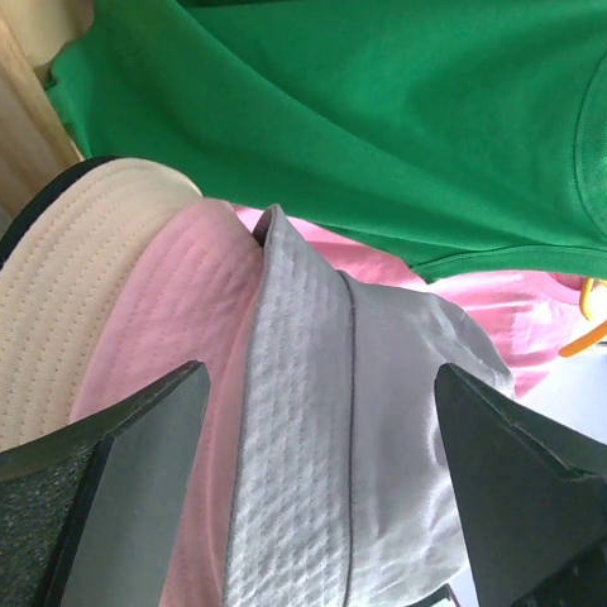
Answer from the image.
How far apart are the jaw tips and the pink hat at pixel 165,315? Report lengths in cm. No need to be exact.
Answer: 7
